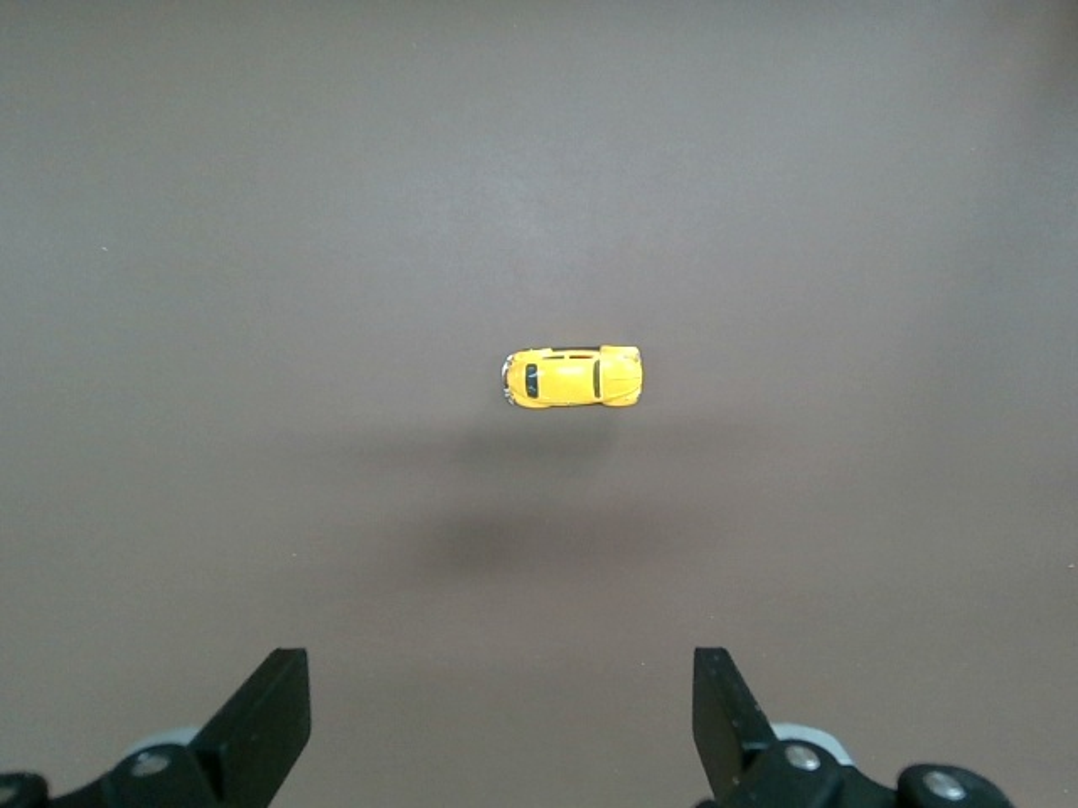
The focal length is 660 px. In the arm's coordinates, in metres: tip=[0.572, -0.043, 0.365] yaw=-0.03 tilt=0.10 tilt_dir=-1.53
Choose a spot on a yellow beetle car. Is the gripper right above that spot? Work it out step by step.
Yellow beetle car: pixel (541, 377)
Going straight down, the gripper lands at: (527, 407)
Error right in the image ≈ 0.012 m
Error up in the image ≈ 0.024 m
Image right, in the arm's axes = (cos(yaw), sin(yaw)) = (cos(-0.03), sin(-0.03)) = (1.000, -0.030)
Image up, in the arm's axes = (-sin(yaw), cos(yaw)) = (0.030, 1.000)
Move = error right × image right + error up × image up = 0.012 × (1.000, -0.030) + 0.024 × (0.030, 1.000) = (0.013, 0.024) m
Target = tip + move = (0.572, -0.043) + (0.013, 0.024) = (0.585, -0.019) m
Length of the move = √(0.013² + 0.024²) = 0.027 m
Lined up (within 0.02 m)? 0.027 ≥ 0.02, so no
